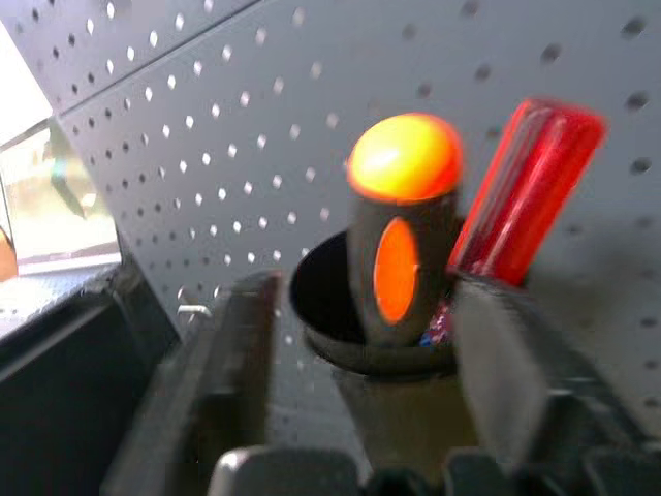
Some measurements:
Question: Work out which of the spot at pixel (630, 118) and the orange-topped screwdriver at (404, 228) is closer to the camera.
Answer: The orange-topped screwdriver at (404, 228).

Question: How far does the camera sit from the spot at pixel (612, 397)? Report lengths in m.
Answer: 0.067 m.

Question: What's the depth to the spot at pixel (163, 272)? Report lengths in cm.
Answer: 34.4 cm.

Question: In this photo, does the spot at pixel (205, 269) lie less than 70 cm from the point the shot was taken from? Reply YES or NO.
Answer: YES.

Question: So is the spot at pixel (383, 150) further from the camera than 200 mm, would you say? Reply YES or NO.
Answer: NO.

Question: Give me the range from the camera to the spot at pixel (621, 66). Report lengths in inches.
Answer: 5.9 in.

